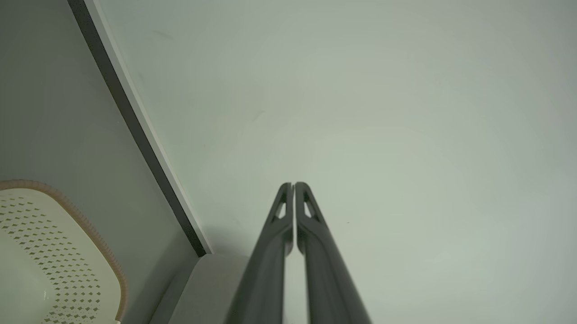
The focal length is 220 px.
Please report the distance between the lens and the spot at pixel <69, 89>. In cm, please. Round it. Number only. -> 46
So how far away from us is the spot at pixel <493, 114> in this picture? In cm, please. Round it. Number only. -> 52
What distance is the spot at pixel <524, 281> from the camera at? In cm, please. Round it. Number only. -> 84
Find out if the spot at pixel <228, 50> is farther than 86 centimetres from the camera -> no
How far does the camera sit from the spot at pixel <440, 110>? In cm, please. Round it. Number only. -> 53
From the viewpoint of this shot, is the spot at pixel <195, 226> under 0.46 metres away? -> no
